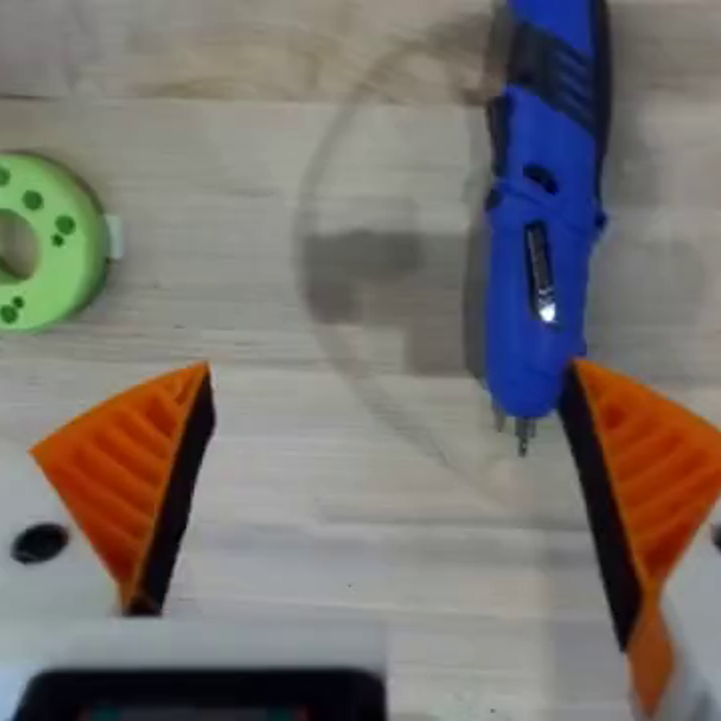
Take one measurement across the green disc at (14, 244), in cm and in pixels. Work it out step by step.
Physical size: about 8.8 cm
Endpoints: (9, 328), (21, 154)
Size in pixels = sqrt((21 - 9)^2 + (328 - 154)^2) = 174 px
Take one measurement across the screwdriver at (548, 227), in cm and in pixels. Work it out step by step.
Physical size: about 5.1 cm
Endpoints: (487, 226), (601, 229)
Size in pixels = sqrt((601 - 487)^2 + (229 - 226)^2) = 114 px
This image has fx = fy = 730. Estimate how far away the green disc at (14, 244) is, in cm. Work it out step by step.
Depth = focal length * physical size / size in pixels = 730 * 8.8 / 174 = 36.9 cm
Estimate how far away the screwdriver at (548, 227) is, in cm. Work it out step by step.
Depth = focal length * physical size / size in pixels = 730 * 5.1 / 114 = 32.7 cm
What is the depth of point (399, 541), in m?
0.42
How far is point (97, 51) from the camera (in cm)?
35.4
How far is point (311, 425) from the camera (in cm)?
39.9
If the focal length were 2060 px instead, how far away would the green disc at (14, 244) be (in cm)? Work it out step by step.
Depth = focal length * physical size / size in pixels = 2060 * 8.8 / 174 = 104.2 cm
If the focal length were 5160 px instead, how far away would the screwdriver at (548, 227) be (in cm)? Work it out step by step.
Depth = focal length * physical size / size in pixels = 5160 * 5.1 / 114 = 230.8 cm
